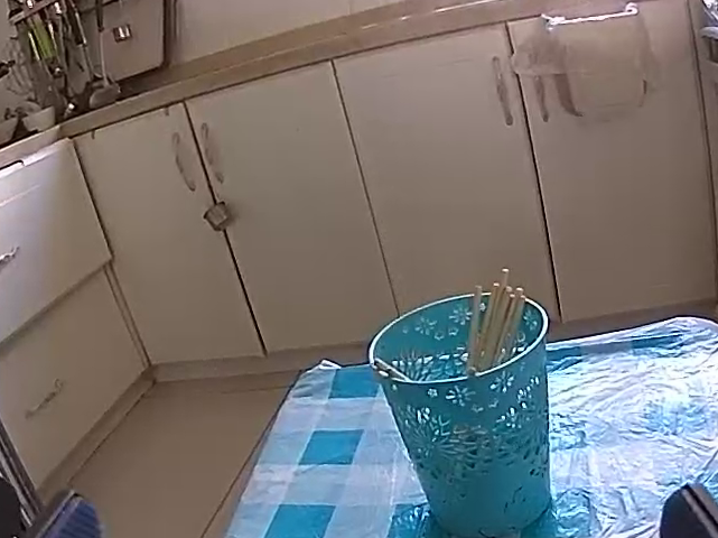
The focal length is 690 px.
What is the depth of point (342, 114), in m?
1.42
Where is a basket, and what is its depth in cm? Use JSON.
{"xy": [472, 432], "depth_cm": 46.4}
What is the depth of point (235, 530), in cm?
59.0
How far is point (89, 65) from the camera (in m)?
1.88
